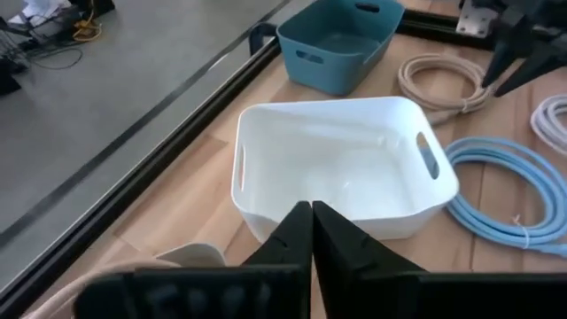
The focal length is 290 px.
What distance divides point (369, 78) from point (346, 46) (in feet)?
0.35

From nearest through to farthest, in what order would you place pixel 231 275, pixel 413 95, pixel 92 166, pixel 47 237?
pixel 231 275 → pixel 413 95 → pixel 47 237 → pixel 92 166

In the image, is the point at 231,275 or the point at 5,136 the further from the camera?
the point at 5,136

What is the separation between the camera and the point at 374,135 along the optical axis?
13.84 inches

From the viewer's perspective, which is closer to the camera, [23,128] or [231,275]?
[231,275]

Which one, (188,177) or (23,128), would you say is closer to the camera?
(188,177)

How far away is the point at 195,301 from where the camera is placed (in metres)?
0.04

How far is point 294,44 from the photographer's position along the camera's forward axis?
0.42m

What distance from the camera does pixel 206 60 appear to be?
236.0cm

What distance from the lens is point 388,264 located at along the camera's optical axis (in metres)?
0.06

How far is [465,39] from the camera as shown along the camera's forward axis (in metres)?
0.52

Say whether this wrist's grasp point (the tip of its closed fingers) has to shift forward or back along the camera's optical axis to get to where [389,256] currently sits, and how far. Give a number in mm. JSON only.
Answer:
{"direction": "back", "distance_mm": 46}

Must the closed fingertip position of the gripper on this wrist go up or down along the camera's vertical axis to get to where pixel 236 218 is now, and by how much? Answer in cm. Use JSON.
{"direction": "down", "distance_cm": 4.3}

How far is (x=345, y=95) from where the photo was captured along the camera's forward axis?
44.8 cm

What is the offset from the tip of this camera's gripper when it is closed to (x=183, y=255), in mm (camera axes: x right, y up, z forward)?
(-87, -51, 105)

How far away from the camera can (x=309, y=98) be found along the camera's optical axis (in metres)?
0.45

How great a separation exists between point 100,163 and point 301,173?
1.69 m

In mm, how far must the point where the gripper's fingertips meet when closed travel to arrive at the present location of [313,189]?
228

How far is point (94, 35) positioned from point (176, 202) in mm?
3187

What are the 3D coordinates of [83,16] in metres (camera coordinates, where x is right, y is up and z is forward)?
(-2.015, 1.453, 2.822)

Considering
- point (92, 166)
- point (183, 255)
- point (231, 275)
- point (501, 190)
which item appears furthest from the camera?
point (92, 166)

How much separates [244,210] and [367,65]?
12.53 inches

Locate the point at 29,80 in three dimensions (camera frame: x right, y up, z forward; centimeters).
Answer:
(-202.3, 64.9, 223.9)

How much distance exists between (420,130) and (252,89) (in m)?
0.28

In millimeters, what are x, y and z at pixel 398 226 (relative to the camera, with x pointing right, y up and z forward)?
(104, -59, 265)

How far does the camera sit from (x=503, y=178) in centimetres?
33.5

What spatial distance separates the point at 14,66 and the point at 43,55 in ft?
0.92
